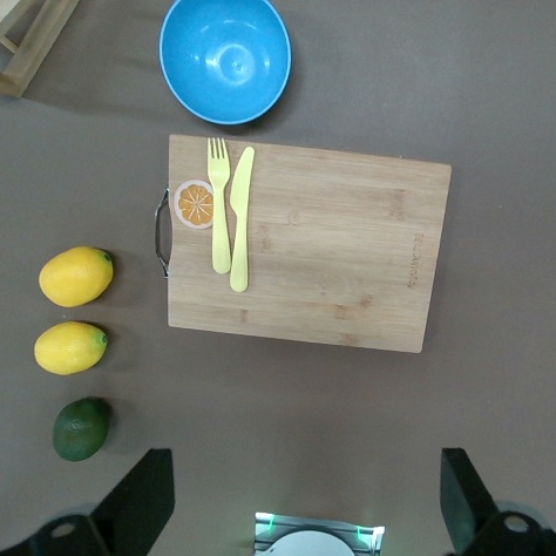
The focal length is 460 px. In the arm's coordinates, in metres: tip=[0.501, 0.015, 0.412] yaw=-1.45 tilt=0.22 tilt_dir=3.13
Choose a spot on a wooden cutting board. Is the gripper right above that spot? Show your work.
Wooden cutting board: at (310, 246)
Where the gripper would land: (337, 237)
Error right in the picture ~ -0.033 m
Error up in the picture ~ -0.010 m
Picture right, in the arm's axes = (cos(yaw), sin(yaw)) = (cos(-1.45), sin(-1.45)) = (0.121, -0.993)
Picture up, in the arm's axes = (-sin(yaw), cos(yaw)) = (0.993, 0.121)
Move = error right * picture right + error up * picture up = -0.033 * (0.121, -0.993) + (-0.010) * (0.993, 0.121) = (-0.014, 0.032) m
Goal = tip + move = (0.501, 0.015) + (-0.014, 0.032) = (0.487, 0.047) m
Length of the move = sqrt((-0.014)**2 + 0.032**2) = 0.035 m
Lined up (within 0.02 m)? 0.035 >= 0.02, so no
